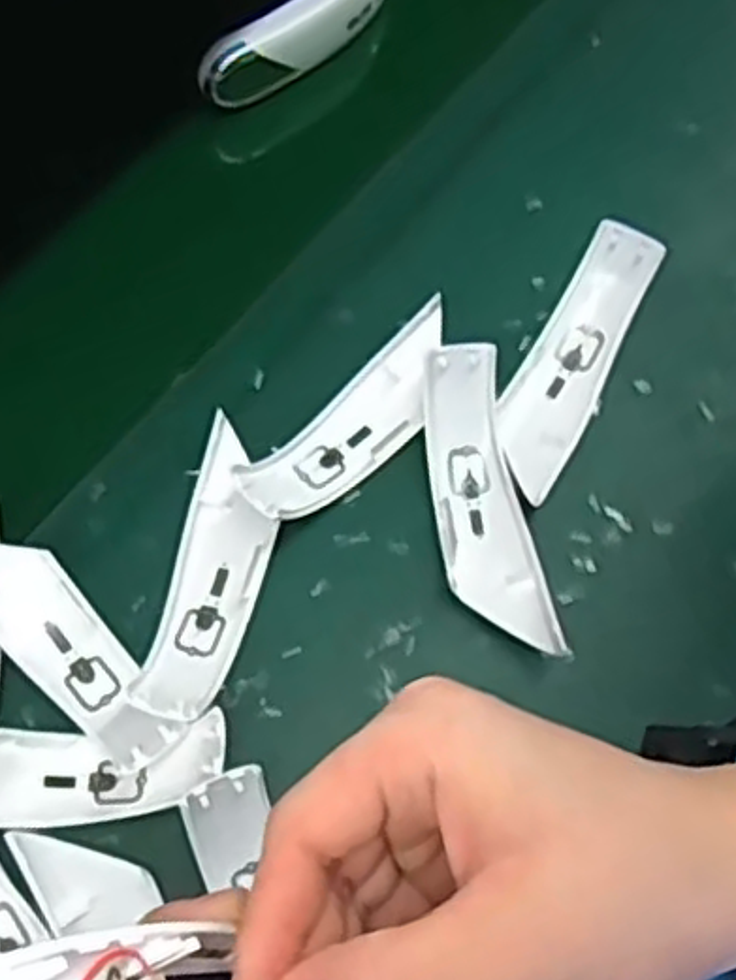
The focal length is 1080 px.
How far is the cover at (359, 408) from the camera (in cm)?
64.6
